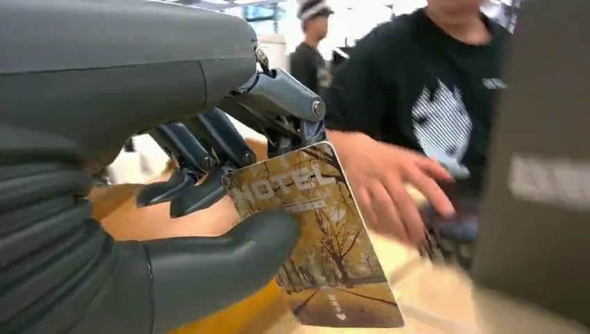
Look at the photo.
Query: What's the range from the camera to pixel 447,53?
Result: Approx. 545 millimetres
